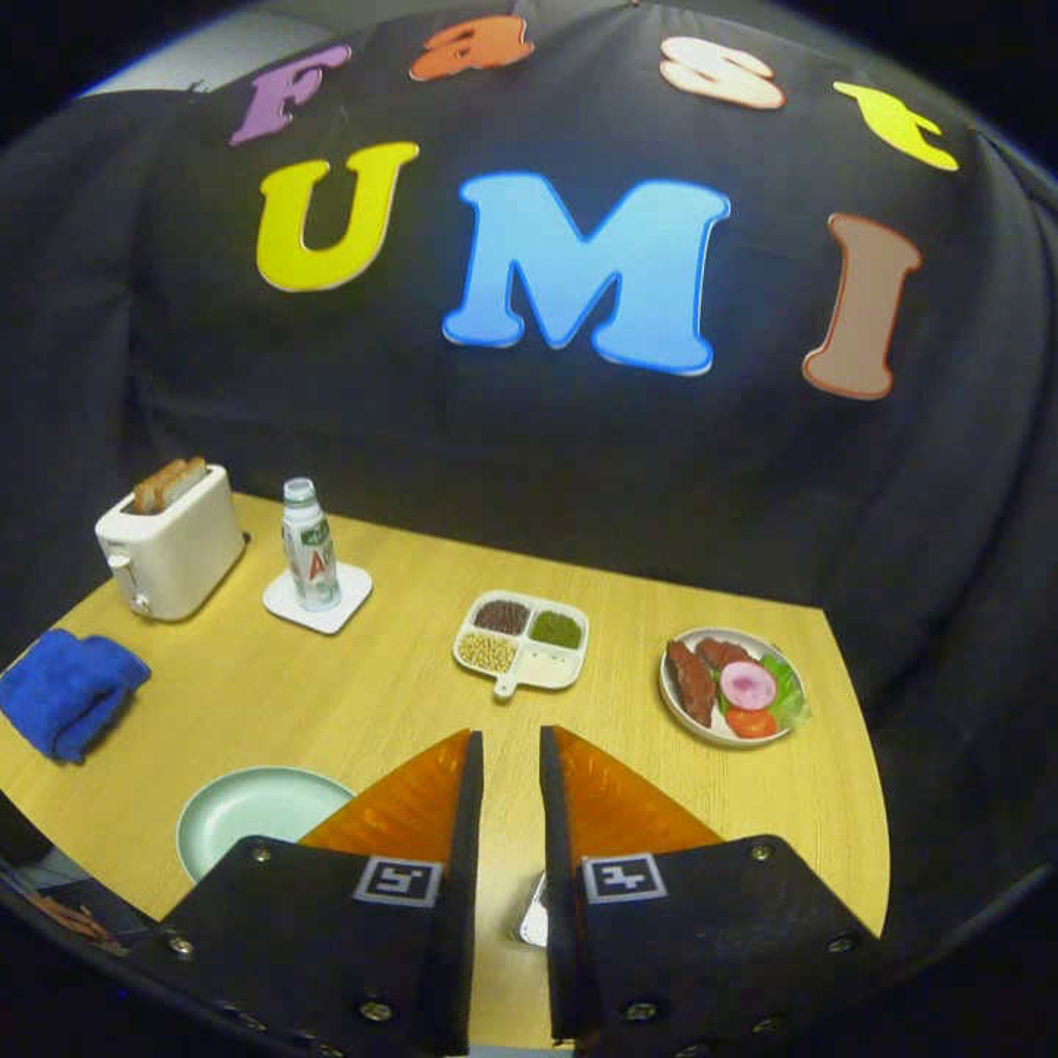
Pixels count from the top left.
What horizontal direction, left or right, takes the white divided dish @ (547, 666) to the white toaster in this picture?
left
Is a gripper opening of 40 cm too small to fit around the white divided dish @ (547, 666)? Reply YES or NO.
NO
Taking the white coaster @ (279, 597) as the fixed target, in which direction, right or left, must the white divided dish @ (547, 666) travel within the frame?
left
